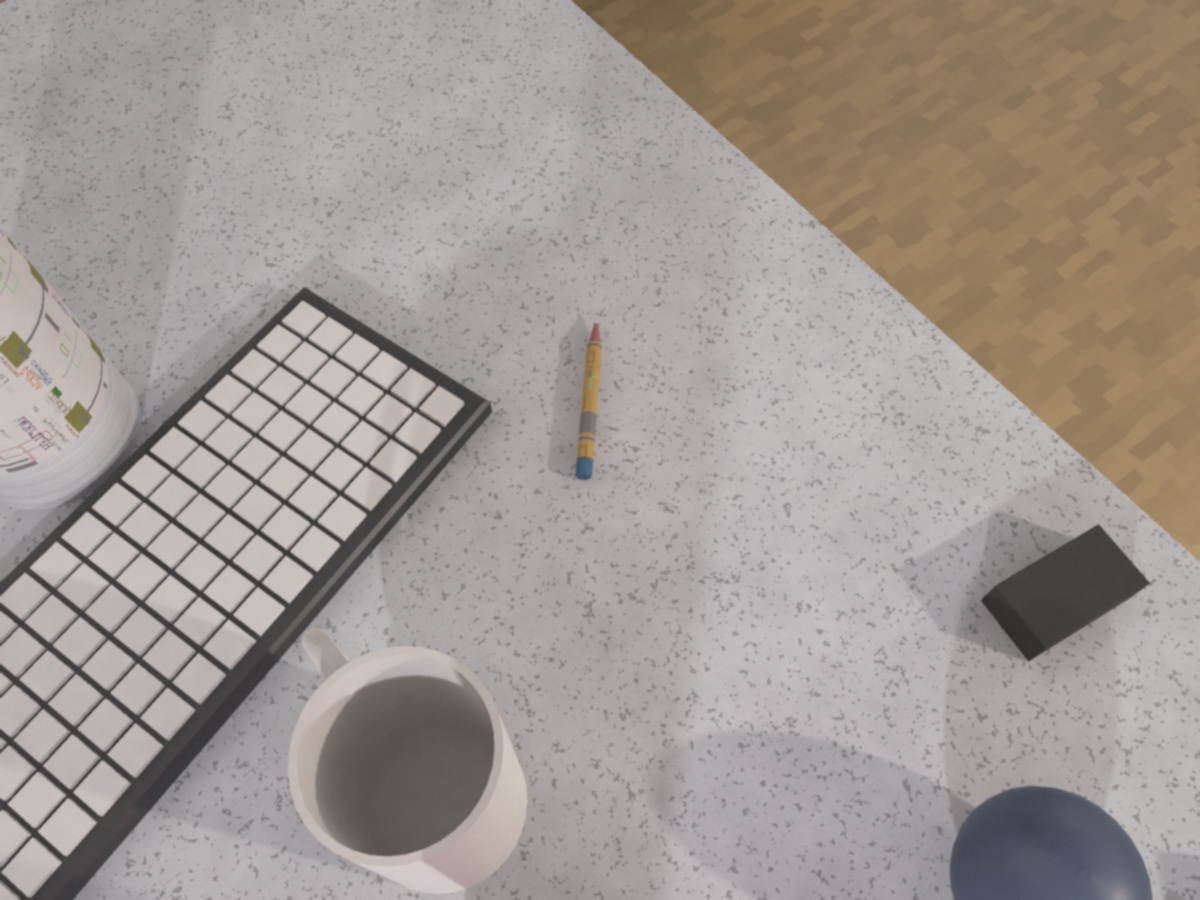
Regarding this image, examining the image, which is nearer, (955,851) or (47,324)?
(955,851)

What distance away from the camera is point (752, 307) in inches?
22.01

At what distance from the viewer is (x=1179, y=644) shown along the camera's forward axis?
46.7 cm

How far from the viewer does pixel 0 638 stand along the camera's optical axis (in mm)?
455

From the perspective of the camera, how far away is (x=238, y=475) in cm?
49.3

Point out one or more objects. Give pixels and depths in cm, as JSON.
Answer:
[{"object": "pen", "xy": [589, 405], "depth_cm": 52.0}]

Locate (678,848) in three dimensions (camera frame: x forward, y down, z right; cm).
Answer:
(42.8, 17.0, 3.3)

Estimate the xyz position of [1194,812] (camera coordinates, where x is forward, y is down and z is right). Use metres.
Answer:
(0.433, 0.156, 0.256)

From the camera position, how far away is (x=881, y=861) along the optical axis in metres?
0.425

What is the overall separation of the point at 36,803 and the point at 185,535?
0.420ft

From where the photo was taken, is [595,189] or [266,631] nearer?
[266,631]

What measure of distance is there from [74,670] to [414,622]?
151 mm

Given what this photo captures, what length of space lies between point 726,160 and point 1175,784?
40.5 centimetres

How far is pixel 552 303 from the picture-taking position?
56.1 centimetres

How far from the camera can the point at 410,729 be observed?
0.440 meters

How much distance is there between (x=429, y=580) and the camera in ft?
1.591

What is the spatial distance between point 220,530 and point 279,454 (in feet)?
0.156

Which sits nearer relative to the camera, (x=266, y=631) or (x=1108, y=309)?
(x=266, y=631)
